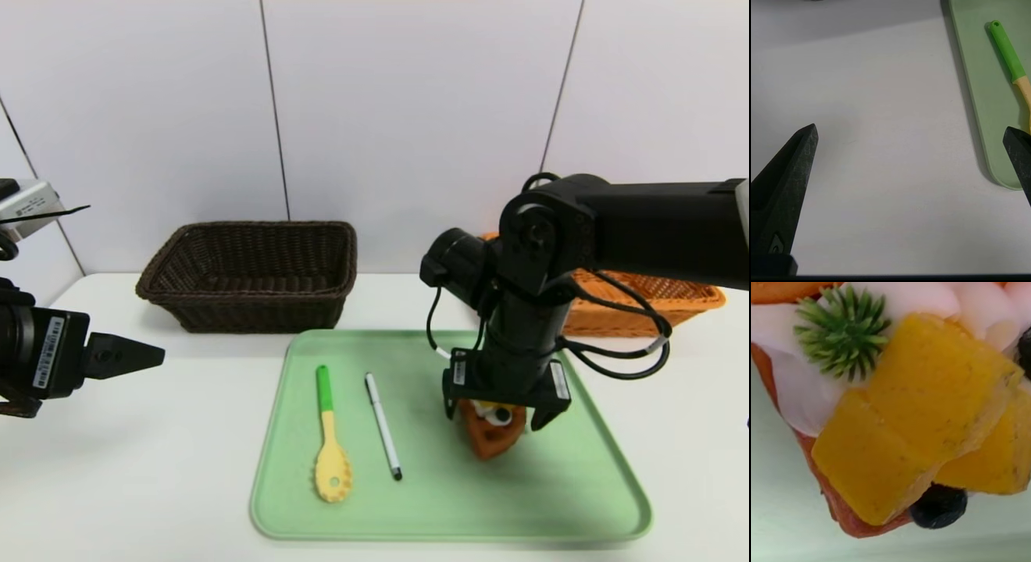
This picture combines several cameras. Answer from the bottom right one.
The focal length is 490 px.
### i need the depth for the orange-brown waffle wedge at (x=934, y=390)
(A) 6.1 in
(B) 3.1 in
B

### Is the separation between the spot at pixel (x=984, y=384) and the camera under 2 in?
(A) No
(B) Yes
A

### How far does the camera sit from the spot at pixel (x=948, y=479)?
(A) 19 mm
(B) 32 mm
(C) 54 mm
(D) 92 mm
D

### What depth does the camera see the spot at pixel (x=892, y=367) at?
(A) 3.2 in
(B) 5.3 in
A

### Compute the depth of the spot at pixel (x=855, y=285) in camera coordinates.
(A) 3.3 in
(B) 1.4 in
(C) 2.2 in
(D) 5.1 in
A

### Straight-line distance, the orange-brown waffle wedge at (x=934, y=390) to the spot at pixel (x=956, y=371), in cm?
0.5 cm

